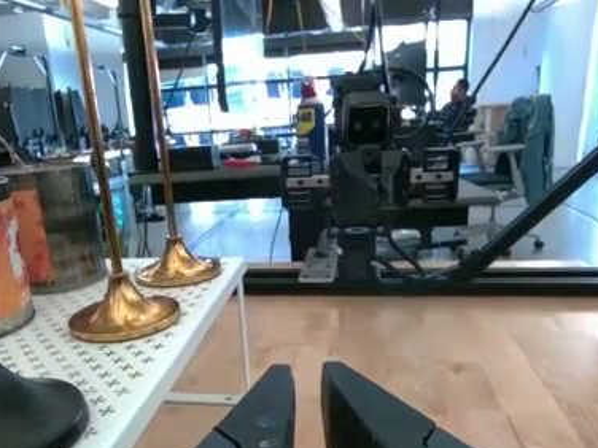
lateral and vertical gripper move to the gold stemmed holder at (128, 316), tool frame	82 mm to the left, 58 mm down
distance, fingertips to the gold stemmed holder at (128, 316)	198 mm
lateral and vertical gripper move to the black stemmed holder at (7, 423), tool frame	98 mm to the left, 51 mm down
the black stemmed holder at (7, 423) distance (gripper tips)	125 mm
